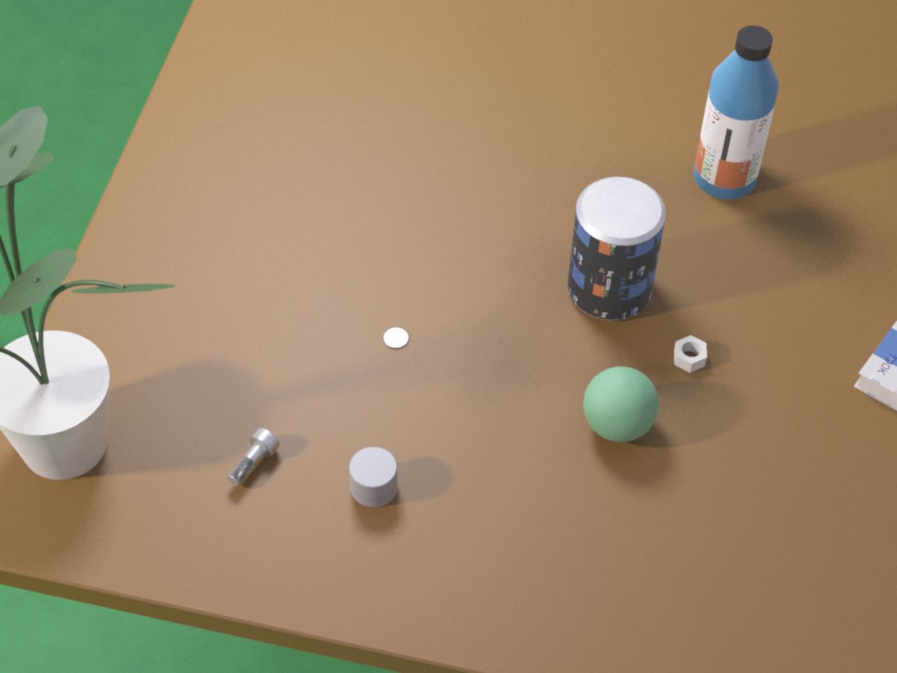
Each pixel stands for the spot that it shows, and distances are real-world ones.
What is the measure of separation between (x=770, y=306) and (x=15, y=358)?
64.0 centimetres

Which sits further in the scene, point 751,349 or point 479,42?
point 479,42

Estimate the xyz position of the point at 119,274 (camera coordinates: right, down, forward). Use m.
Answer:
(-0.288, -0.054, 1.493)

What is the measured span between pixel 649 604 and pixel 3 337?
1.55m

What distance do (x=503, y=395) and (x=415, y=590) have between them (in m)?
0.20

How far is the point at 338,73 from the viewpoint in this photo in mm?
1643

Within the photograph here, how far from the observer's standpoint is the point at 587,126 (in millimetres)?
1607

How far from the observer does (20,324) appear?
2617 millimetres

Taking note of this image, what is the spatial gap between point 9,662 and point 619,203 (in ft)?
4.16

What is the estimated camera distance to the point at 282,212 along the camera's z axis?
153.8 centimetres

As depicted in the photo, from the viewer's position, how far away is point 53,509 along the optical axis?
1352 millimetres

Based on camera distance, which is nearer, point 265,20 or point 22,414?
point 22,414

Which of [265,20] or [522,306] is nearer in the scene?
[522,306]

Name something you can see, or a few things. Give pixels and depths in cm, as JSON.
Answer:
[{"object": "can", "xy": [615, 247], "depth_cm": 138.7}, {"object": "bolt", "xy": [259, 449], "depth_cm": 136.8}]

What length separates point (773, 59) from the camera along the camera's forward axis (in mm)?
1663

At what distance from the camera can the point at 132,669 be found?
2.28m

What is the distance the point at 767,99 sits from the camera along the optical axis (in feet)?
4.79

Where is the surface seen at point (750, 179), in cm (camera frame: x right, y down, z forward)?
(27.3, -14.2, 154.2)
